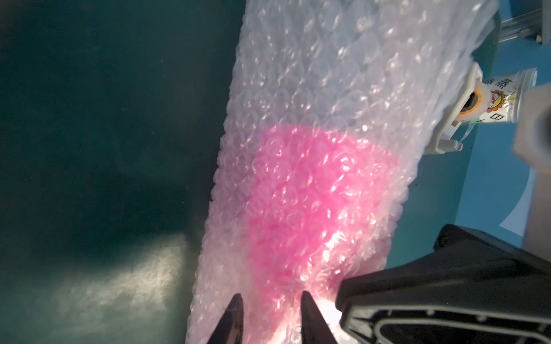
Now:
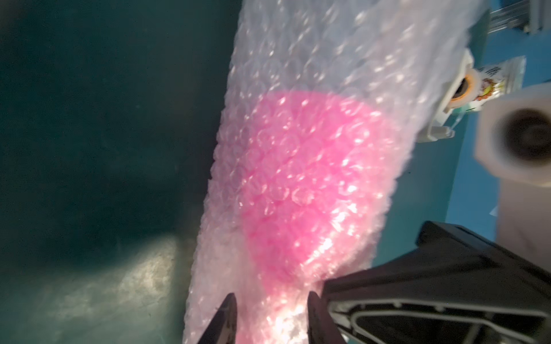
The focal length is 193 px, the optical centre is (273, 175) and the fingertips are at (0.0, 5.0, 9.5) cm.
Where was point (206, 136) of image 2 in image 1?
[210, 152]
